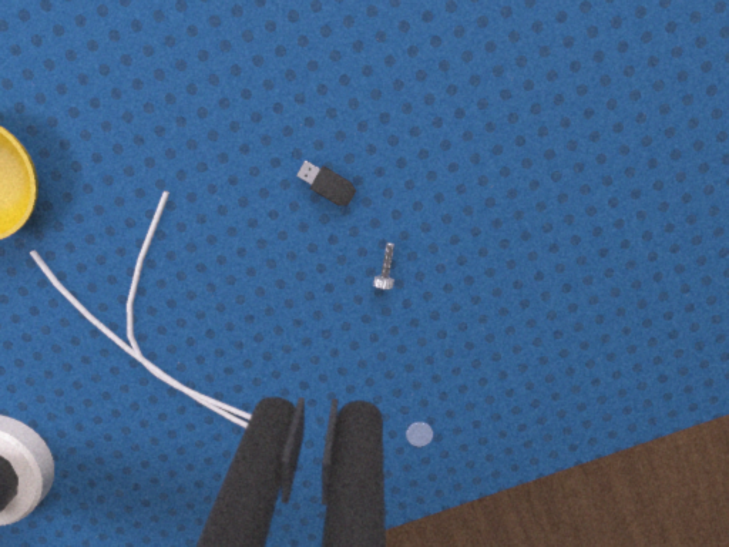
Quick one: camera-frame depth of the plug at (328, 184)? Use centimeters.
36.8
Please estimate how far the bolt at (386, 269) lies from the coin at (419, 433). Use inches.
5.5
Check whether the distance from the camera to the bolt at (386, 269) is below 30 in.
yes
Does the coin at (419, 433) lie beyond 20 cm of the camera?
yes
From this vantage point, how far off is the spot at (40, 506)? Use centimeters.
44.2
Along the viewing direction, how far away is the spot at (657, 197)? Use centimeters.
37.9
